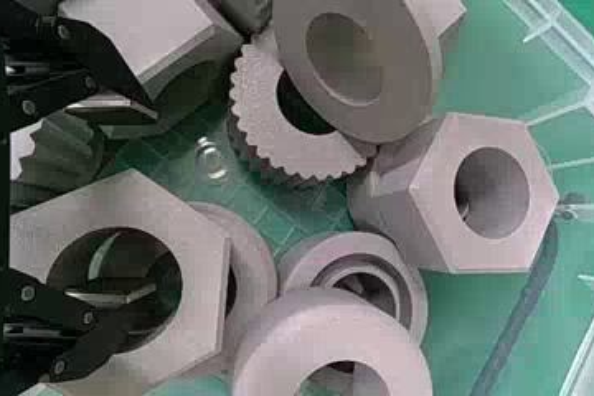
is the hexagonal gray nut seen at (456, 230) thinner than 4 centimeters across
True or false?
false

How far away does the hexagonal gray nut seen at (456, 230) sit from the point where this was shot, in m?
It's 0.185 meters away.

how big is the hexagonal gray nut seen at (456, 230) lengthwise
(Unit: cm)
It's 12.7 centimeters long.

